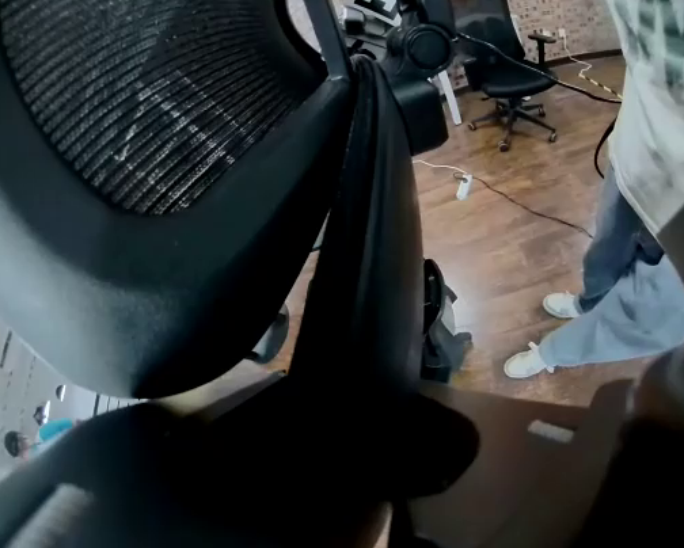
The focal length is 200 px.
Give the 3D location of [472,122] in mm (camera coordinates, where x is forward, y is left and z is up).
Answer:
(1364, -1145, 1277)

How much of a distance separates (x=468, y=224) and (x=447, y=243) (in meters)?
0.180

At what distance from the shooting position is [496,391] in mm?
715

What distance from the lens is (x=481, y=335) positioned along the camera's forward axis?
0.858 meters

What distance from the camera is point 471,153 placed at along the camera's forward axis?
51.23 inches

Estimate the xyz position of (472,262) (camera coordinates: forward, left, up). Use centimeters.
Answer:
(102.5, -71.2, 6.1)

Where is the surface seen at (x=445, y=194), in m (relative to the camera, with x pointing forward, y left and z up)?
(1.302, -0.725, 0.545)

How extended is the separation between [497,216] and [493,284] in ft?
1.394

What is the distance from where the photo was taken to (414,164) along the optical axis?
1.593 metres

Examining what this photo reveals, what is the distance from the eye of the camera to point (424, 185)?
1447mm

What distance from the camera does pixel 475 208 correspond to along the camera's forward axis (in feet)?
3.723

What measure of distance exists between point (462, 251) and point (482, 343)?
0.512 m

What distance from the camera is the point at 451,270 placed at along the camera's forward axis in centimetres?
107.8

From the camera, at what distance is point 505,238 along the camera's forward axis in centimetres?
96.1

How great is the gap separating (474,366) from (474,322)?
0.211 meters

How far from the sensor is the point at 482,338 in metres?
0.850

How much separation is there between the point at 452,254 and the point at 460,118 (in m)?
1.427
